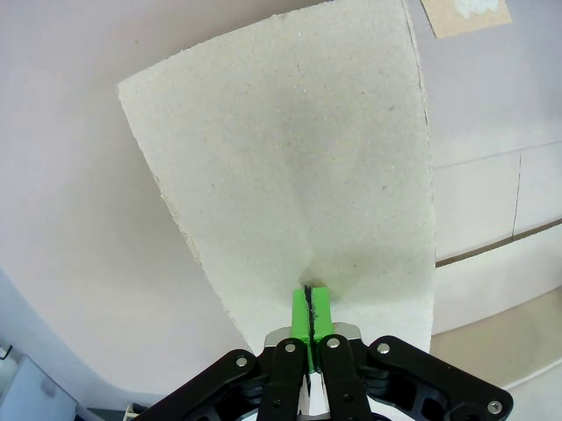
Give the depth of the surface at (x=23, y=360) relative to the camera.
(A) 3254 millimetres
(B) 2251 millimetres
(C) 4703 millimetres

B

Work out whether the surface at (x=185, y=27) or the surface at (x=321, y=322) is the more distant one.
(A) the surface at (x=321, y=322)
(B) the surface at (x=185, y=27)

B

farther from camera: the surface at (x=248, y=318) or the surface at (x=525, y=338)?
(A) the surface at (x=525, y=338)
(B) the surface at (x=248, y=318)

A

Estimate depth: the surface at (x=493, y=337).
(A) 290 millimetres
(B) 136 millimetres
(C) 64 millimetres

A

